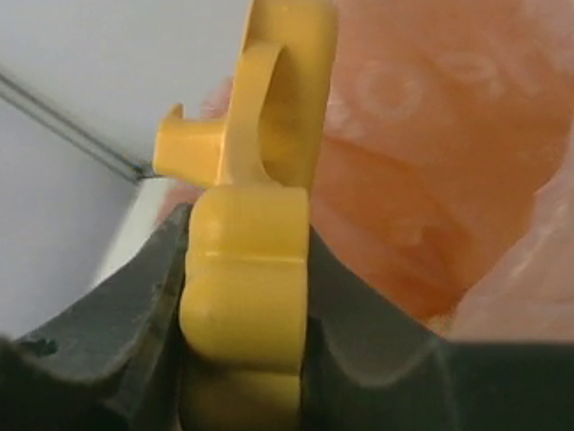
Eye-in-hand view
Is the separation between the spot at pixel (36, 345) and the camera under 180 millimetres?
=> yes
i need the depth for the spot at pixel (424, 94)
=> about 38.9 centimetres
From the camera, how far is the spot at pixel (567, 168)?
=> about 21.6 centimetres
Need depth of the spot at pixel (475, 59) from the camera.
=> about 36.1 centimetres
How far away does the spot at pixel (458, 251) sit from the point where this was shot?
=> about 43.8 centimetres
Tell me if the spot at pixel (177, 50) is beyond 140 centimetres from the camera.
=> no
